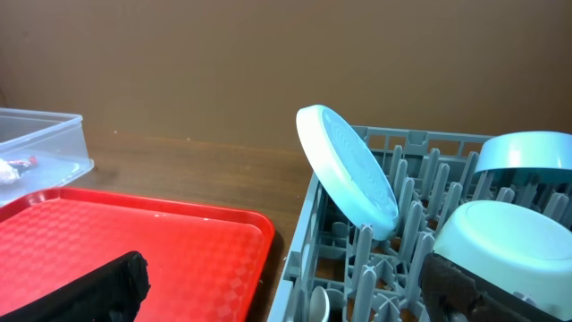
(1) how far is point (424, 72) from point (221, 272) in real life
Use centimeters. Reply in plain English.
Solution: I'd say 47.9 cm.
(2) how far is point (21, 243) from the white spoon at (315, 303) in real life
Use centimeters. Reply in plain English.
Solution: I'd say 38.6 cm.
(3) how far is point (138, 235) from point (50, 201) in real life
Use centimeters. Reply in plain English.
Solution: I'd say 19.7 cm.
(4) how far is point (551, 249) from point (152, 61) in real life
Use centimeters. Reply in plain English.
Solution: I'd say 73.1 cm.
